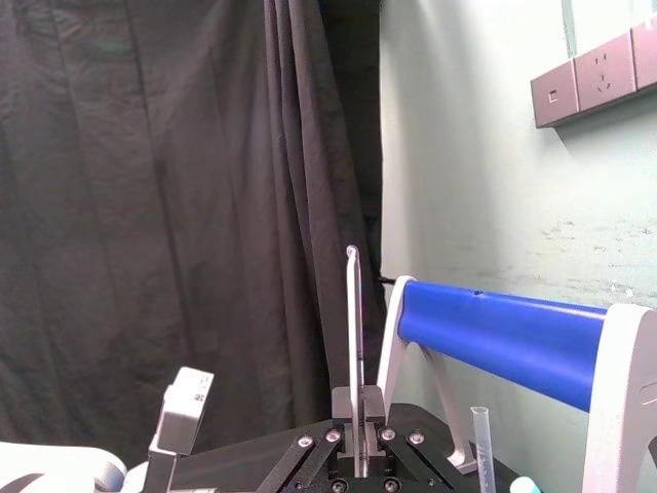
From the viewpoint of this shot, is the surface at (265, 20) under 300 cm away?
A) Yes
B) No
A)
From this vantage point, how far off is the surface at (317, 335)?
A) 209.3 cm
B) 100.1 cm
B)
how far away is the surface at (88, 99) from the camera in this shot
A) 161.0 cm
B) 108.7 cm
B)
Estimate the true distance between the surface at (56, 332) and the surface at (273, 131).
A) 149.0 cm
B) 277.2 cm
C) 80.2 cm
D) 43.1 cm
C)
